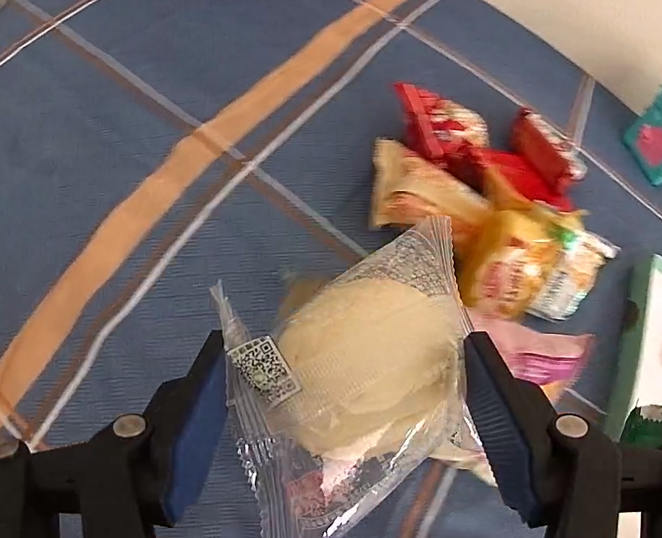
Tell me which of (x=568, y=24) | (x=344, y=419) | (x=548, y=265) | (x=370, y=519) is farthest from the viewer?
(x=568, y=24)

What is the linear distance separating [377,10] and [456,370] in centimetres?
37.3

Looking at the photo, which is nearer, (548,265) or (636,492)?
(636,492)

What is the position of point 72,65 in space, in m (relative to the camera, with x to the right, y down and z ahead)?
(-0.202, -0.151, 0.274)

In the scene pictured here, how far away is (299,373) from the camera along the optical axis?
0.123 m

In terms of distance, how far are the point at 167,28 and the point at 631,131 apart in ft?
1.542

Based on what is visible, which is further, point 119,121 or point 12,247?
point 119,121

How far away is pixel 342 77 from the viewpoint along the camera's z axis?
32.6 cm

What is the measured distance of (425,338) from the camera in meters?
0.122

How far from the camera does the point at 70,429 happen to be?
19.1 cm

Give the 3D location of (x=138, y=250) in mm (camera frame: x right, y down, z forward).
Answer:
(-110, -9, 237)

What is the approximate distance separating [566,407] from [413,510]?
128 millimetres

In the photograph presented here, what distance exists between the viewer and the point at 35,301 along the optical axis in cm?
21.0

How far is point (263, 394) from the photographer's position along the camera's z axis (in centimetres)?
12.5

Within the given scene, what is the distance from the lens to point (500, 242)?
220mm

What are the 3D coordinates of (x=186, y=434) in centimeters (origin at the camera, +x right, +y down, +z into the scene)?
(-2.7, 3.1, 7.6)

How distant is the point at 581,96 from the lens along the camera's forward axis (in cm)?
40.5

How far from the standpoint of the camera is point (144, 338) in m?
0.220

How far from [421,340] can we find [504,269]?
0.121 m

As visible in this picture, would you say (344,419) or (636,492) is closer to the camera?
(636,492)

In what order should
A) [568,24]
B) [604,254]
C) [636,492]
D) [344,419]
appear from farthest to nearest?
1. [568,24]
2. [604,254]
3. [344,419]
4. [636,492]

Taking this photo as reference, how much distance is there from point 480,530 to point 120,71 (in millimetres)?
391

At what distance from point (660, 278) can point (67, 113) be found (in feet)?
1.600
